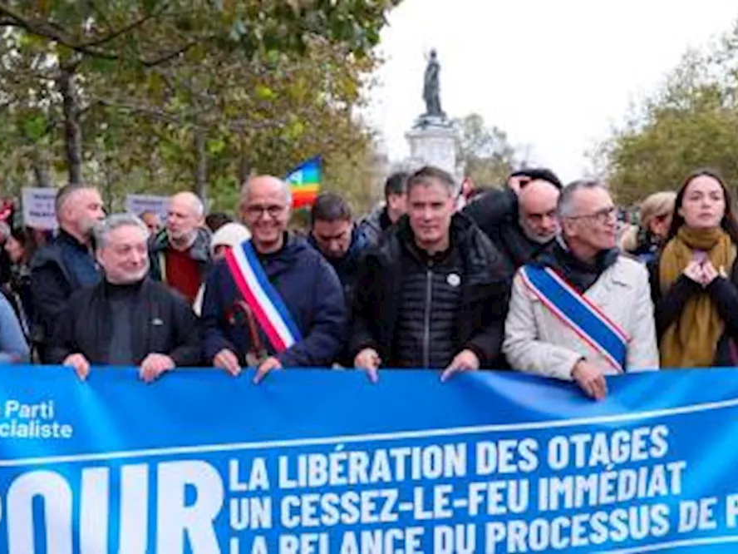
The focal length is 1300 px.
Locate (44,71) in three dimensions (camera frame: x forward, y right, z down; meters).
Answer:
(19.36, -4.81, -3.05)

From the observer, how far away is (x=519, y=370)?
4986mm

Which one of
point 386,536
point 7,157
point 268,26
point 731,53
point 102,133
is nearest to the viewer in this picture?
point 386,536

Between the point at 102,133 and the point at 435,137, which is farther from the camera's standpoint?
the point at 435,137

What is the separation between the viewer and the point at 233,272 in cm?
532

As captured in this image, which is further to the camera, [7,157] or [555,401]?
[7,157]

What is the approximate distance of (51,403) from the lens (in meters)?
4.94

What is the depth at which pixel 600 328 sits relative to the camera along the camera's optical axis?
4907 millimetres

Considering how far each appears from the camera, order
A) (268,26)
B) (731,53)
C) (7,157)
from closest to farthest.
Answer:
(268,26) < (7,157) < (731,53)

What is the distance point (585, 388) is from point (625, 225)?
16.1 feet

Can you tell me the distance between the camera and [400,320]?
200 inches

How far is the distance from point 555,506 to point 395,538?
624 mm

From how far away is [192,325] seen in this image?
5260 mm

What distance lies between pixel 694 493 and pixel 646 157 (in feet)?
163

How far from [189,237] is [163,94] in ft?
30.3

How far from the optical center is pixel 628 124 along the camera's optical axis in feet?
203

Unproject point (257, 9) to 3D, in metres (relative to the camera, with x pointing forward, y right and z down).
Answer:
(9.73, -0.84, -2.00)

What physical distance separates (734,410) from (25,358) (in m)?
2.87

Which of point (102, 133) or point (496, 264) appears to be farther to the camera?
point (102, 133)

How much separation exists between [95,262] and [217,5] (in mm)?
4336

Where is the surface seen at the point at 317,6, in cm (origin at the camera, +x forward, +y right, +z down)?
(956, -38, -199)

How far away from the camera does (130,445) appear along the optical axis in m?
4.93

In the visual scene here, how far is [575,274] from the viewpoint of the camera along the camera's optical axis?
16.2 feet
